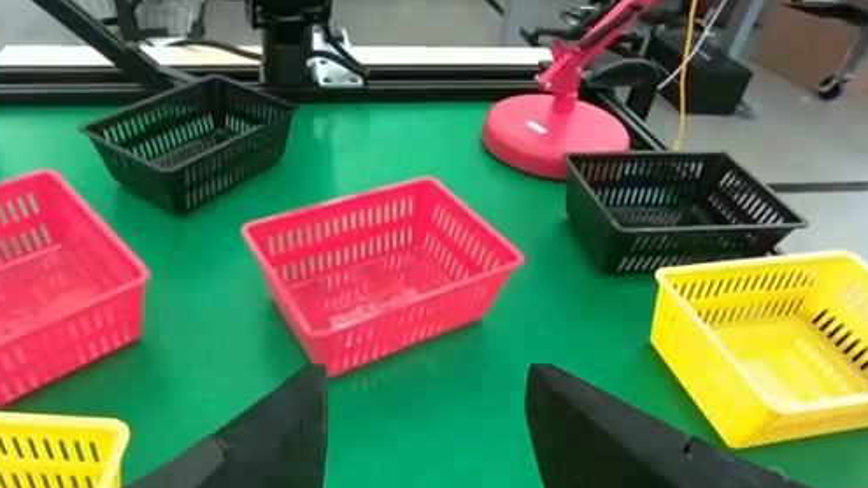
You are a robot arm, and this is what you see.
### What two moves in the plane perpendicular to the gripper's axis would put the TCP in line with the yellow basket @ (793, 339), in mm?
Right 282 millimeters and down 114 millimeters

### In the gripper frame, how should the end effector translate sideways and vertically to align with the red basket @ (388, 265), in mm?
Right 2 millimeters and down 78 millimeters

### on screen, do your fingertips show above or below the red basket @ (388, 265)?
Below

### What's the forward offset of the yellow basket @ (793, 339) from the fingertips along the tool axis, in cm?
Approx. 25.7 centimeters

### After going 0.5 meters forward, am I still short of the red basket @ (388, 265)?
No

